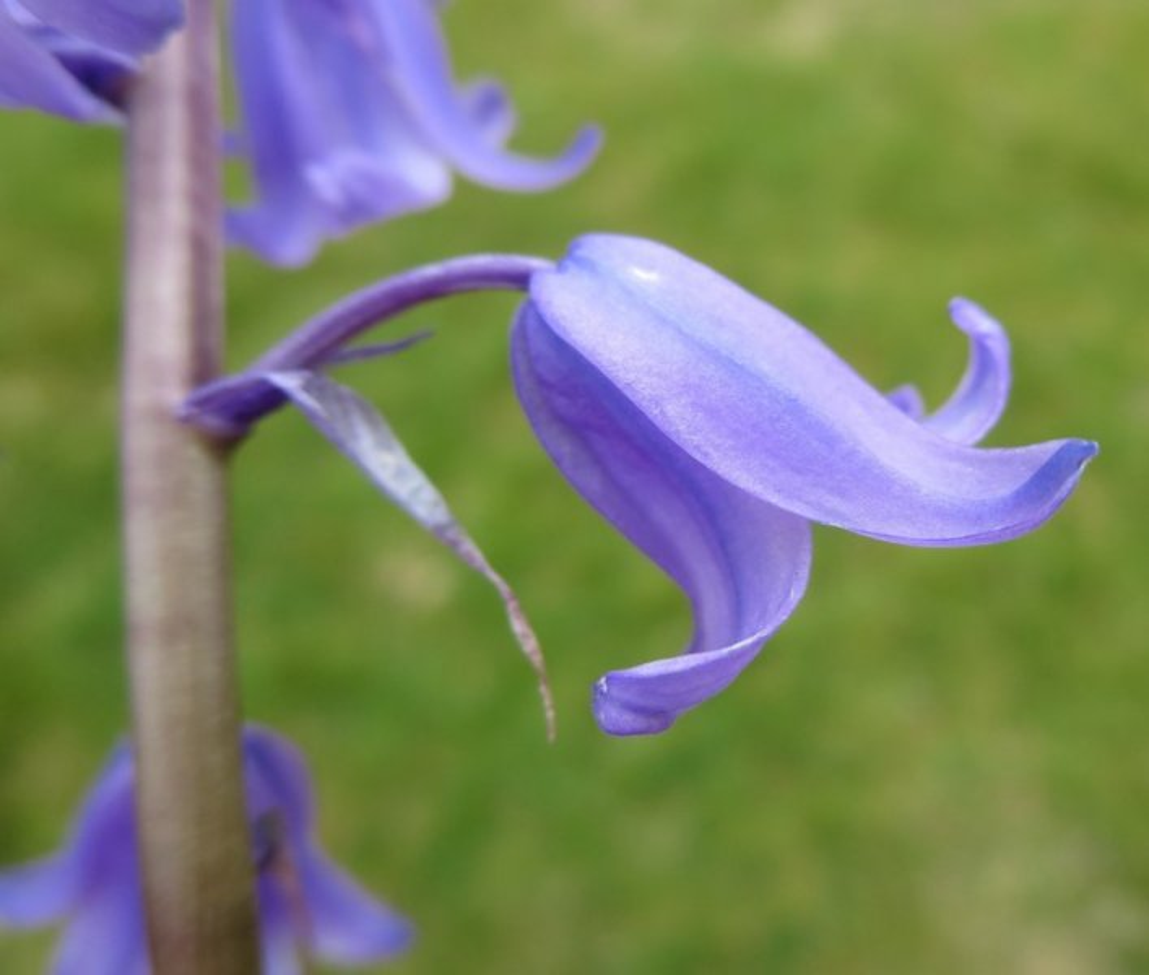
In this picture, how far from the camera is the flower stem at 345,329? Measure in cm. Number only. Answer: 8.6
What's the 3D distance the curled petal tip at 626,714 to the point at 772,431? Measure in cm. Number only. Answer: 1.1
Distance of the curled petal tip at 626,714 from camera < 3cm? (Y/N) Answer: N
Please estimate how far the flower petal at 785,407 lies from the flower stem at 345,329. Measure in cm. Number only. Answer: 1.7
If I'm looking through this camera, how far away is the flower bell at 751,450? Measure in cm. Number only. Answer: 7.9
